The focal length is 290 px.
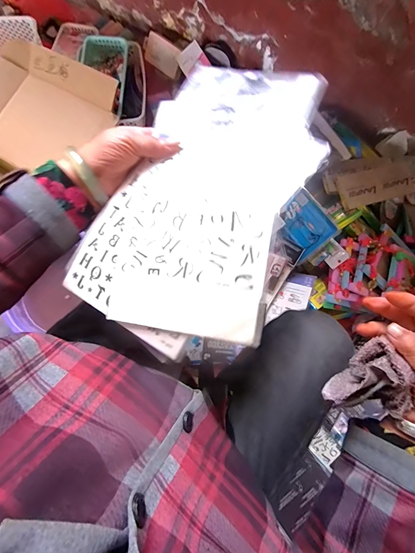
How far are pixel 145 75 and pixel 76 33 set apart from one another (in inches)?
11.30

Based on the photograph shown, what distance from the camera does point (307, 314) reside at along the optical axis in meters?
0.418

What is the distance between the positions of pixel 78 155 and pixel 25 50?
0.839 meters

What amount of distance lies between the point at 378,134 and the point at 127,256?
0.878 m

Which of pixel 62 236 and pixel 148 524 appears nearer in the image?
pixel 148 524

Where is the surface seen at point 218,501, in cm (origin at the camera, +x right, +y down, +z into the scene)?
(0.9, 17.7, 22.6)

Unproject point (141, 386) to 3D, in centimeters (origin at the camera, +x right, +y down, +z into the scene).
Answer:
(-6.1, 10.2, 27.0)

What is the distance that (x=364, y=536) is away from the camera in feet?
0.808

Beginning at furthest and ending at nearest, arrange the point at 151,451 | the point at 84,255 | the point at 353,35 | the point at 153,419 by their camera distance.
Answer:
the point at 353,35
the point at 84,255
the point at 153,419
the point at 151,451

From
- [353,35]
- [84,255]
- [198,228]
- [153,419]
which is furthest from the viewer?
[353,35]

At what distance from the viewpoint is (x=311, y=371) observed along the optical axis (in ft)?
1.221

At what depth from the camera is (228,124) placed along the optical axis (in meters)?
0.332

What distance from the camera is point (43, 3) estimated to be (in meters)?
1.128

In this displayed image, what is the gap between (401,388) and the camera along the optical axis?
25.7 cm

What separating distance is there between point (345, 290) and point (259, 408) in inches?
18.54

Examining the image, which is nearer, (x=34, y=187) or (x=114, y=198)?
(x=34, y=187)

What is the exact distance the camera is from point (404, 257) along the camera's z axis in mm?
754

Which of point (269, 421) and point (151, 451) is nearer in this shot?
point (151, 451)

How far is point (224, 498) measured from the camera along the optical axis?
230mm

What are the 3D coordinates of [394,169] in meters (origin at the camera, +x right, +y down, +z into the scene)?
(0.520, -0.295, 0.805)

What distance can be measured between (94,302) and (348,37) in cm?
83.2

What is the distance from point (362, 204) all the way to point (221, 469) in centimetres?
73.2

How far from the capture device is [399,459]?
0.251 m
